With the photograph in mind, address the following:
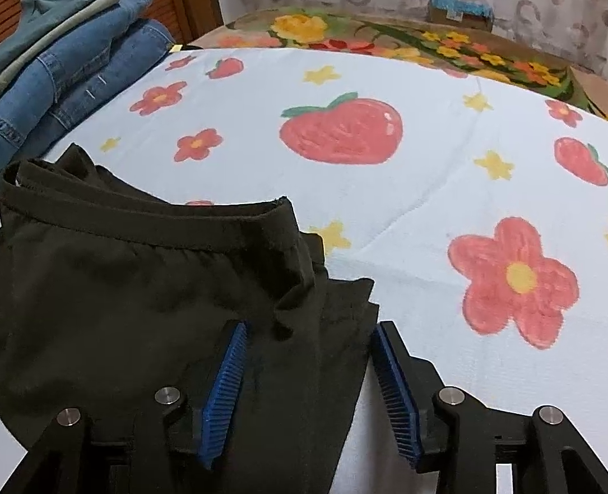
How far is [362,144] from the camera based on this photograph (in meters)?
0.195

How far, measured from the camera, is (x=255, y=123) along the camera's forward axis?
22.0 cm

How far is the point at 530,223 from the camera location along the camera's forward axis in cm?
15.2

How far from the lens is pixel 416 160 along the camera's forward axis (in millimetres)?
183

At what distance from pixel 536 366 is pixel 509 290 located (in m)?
0.034

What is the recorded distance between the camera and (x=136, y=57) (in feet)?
0.984

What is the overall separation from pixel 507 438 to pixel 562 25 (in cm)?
196.8

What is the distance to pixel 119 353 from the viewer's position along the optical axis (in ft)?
0.415

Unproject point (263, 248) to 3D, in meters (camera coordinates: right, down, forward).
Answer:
(-0.015, 0.001, 0.139)

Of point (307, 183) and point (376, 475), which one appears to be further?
point (307, 183)

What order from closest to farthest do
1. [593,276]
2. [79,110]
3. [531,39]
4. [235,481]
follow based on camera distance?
[235,481]
[593,276]
[79,110]
[531,39]

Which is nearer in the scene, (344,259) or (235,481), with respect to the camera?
(235,481)

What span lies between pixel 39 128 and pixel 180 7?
3.899 ft

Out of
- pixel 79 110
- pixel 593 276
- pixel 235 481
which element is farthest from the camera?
pixel 79 110

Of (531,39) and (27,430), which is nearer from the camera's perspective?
(27,430)

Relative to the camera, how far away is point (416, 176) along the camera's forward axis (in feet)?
0.576

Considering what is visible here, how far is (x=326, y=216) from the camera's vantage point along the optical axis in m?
0.166

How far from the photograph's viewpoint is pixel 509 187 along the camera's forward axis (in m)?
0.167

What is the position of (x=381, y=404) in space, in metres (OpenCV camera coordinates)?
(0.026, 0.052, 0.112)

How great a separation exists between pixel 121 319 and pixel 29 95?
22.5 cm

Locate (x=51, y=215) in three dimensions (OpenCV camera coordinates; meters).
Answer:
(-0.120, -0.016, 0.145)

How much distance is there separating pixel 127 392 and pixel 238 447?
5.1 cm

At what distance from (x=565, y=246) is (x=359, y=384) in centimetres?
11.8
